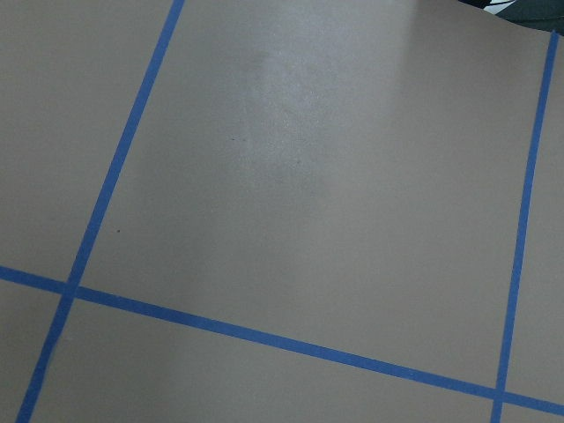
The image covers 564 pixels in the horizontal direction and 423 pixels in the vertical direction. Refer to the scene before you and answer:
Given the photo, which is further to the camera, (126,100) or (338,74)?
(338,74)

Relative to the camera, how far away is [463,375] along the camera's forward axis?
38.3 cm

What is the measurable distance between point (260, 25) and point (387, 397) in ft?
1.236

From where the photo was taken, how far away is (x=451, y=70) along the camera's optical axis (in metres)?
0.437

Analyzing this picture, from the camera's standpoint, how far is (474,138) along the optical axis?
16.84 inches

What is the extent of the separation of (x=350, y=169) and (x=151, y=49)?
22.1cm

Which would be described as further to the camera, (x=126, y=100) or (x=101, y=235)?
(x=126, y=100)

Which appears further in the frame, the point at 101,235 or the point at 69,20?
the point at 69,20

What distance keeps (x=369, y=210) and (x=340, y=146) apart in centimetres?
6.8

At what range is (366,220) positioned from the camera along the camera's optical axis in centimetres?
39.2

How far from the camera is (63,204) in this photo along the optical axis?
0.348 m

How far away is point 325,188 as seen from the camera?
39.1 centimetres

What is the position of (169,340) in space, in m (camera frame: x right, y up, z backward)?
(-0.095, -0.111, -0.344)

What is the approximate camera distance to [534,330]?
0.403 metres

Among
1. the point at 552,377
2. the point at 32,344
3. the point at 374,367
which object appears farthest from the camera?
the point at 552,377

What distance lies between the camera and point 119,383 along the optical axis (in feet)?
1.090

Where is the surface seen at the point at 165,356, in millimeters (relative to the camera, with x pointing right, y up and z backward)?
(-98, -123, -342)

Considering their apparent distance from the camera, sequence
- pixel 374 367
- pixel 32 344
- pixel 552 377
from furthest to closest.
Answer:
pixel 552 377
pixel 374 367
pixel 32 344

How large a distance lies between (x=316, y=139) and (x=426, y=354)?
0.751ft

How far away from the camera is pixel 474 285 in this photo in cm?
40.0

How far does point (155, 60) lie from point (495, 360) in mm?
433

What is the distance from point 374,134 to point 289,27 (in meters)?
0.139

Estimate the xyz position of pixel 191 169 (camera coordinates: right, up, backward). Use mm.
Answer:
(-83, 37, -372)
